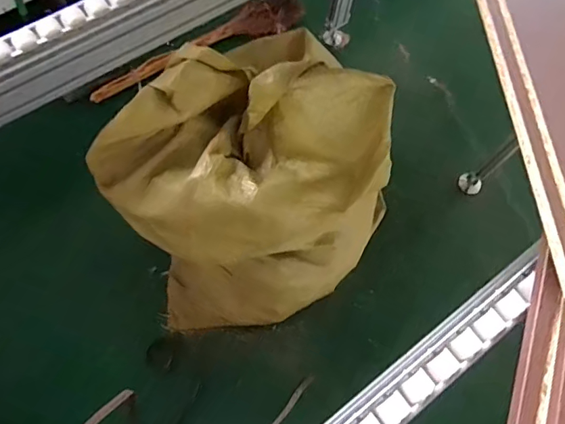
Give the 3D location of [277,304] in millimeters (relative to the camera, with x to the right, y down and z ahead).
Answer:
(-15, 253, 1273)

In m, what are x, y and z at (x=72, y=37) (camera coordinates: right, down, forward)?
(-0.306, -0.253, 0.667)

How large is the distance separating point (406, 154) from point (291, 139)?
2.793 feet

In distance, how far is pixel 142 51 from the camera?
0.808 m

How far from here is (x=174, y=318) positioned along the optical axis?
4.589 ft

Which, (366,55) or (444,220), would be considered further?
(366,55)

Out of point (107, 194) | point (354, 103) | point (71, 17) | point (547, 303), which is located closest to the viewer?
point (547, 303)

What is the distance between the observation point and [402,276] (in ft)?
5.013

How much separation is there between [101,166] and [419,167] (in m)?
1.097

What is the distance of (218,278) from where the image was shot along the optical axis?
1.144m

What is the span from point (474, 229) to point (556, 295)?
3.454 feet

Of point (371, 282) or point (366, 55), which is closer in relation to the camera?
point (371, 282)

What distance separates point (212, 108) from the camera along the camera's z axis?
3.382ft

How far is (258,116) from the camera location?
3.212ft

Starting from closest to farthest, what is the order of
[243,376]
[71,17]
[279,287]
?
[71,17] → [279,287] → [243,376]

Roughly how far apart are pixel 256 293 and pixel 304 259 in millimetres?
160

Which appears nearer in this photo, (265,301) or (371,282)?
(265,301)

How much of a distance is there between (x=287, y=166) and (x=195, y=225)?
251 mm

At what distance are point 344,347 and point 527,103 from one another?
97.9 centimetres

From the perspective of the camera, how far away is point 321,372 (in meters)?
1.352

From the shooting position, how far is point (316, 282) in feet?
4.056

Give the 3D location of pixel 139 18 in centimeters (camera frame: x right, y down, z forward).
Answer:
(-22.8, -30.8, 73.4)

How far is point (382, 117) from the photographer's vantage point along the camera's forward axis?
910mm
